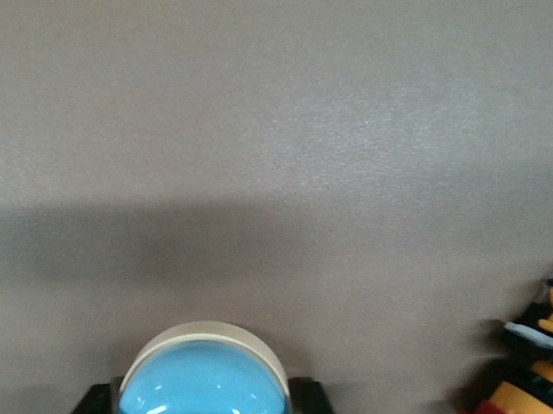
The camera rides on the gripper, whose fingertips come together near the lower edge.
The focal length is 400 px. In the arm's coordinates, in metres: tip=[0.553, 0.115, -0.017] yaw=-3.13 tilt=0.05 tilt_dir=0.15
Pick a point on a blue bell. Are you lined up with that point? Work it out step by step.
Blue bell: pixel (202, 410)
Spot straight below the gripper: (206, 396)
Gap right in the picture ≈ 0.004 m
Gap up in the picture ≈ 0.019 m (as if seen from straight overhead; perspective puts the point's pixel below the landing spot)
Picture right, in the arm's axes = (cos(yaw), sin(yaw)) = (cos(-3.13), sin(-3.13)) = (-1.000, -0.012)
Picture up, in the arm's axes = (-sin(yaw), cos(yaw)) = (0.012, -1.000)
Move = gap right × picture right + gap up × picture up = 0.004 × (-1.000, -0.012) + 0.019 × (0.012, -1.000) = (-0.004, -0.019) m
New position = tip + move = (0.553, 0.115) + (-0.004, -0.019) = (0.549, 0.096) m
Length of the move = √((-0.004)² + (-0.019)²) = 0.019 m
Lined up (within 0.02 m)? 0.019 < 0.02, so yes
